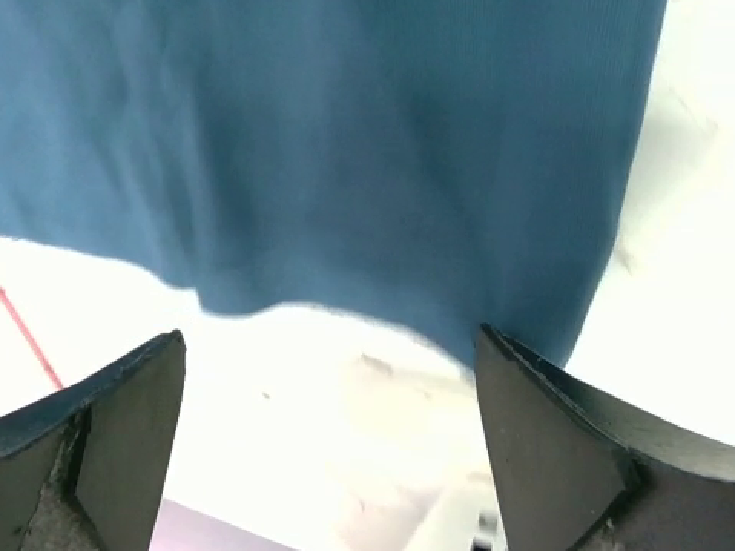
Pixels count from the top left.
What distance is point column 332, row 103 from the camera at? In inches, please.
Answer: 5.4 in
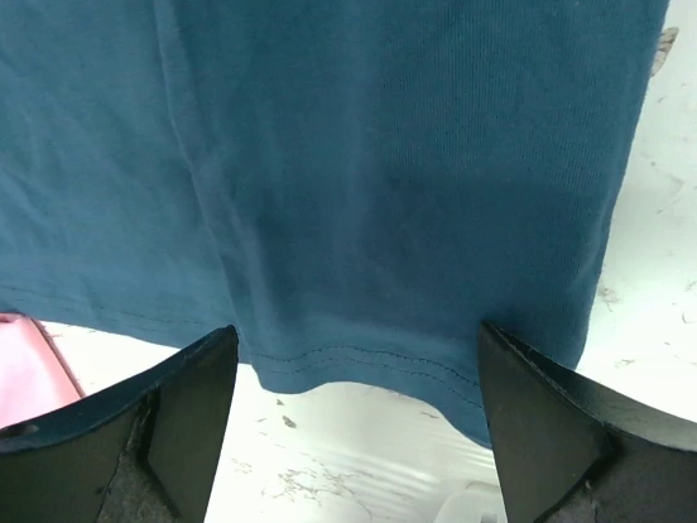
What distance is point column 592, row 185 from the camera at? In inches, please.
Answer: 4.5 in
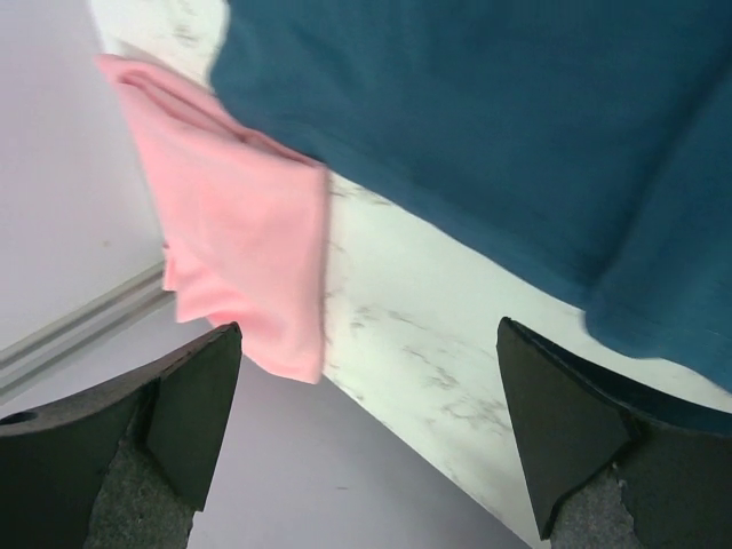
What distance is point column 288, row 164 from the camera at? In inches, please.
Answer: 9.2 in
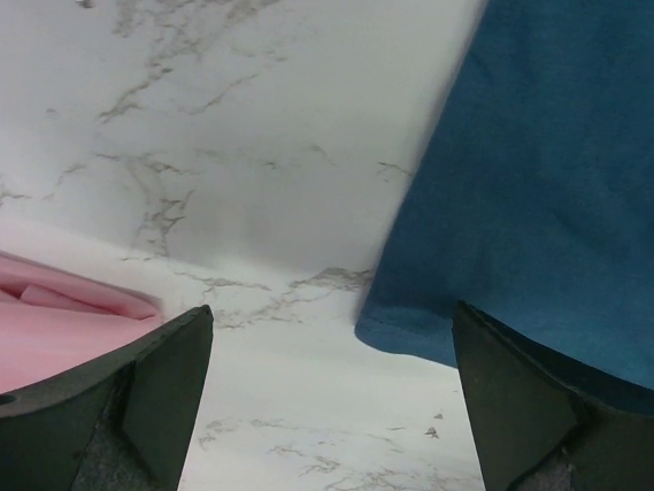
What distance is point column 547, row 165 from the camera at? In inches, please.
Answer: 4.7 in
